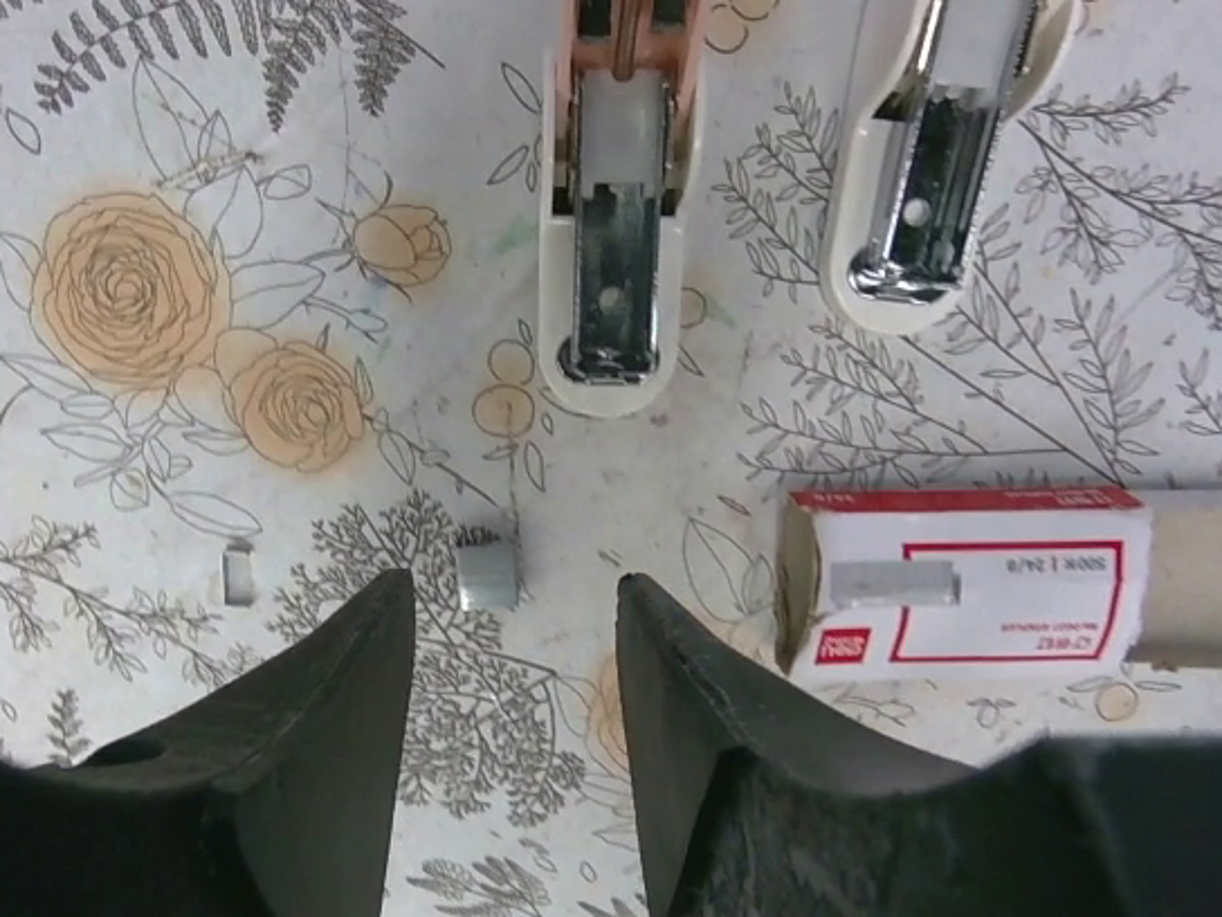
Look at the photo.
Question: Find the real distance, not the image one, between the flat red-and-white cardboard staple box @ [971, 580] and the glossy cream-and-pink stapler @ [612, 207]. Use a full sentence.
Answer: Going straight from the flat red-and-white cardboard staple box @ [971, 580] to the glossy cream-and-pink stapler @ [612, 207] covers 9.9 cm.

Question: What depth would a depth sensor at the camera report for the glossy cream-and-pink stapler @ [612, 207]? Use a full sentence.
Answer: The z-distance from the camera to the glossy cream-and-pink stapler @ [612, 207] is 15.6 cm.

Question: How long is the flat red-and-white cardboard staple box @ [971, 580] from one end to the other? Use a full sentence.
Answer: The object referred to as the flat red-and-white cardboard staple box @ [971, 580] is roughly 6.9 cm long.

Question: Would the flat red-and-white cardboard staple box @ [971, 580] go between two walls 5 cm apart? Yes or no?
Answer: Yes

